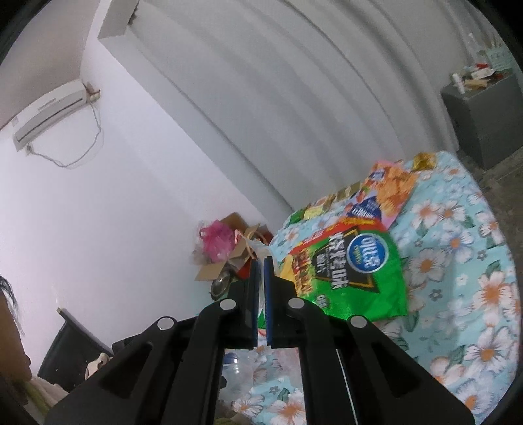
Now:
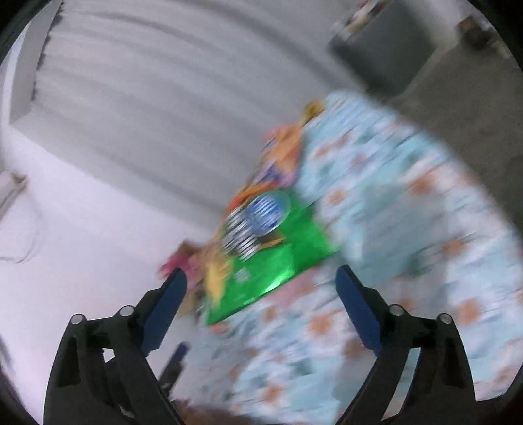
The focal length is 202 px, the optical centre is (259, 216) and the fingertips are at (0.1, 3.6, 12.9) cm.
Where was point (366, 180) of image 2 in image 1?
[456, 265]
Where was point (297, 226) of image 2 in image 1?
[389, 279]
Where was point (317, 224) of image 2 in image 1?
[405, 283]
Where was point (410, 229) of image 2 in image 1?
[469, 325]
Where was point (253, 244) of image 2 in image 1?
[345, 277]
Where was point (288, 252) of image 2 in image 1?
[370, 299]
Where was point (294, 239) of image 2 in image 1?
[382, 289]
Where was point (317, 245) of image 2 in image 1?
[400, 302]
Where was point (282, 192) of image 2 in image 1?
[384, 237]
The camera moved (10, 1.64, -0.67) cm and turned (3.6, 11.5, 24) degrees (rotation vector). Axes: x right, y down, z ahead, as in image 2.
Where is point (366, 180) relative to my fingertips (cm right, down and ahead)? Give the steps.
Match in image 1: (456, 265)
Lens distortion: too large to triangulate
Estimated depth ≈ 22.0 cm
Right of the camera ≈ 13.1 cm
Down from the camera ≈ -4.4 cm
Offset = (right, down, depth) − fingertips = (13.1, -4.4, 22.0) − (0.1, 3.6, 12.9) = (13.0, -8.0, 9.1) cm
Would the fingertips close on that exact spot? no
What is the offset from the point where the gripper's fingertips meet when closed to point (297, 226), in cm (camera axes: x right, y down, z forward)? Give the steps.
Match in image 1: (389, 279)
Lens distortion: too large to triangulate
Estimated depth ≈ 24.8 cm
Right of the camera = (x − centre x) × depth ÷ focal length = (297 − 259) × 24.8 ÷ 202 = 4.7 cm
Down from the camera = (y − centre y) × depth ÷ focal length = (226 − 216) × 24.8 ÷ 202 = 1.2 cm
Offset = (right, down, depth) − fingertips = (4.7, 1.2, 24.8) − (0.1, 3.6, 12.9) = (4.6, -2.4, 11.9) cm
Would the fingertips close on that exact spot? no
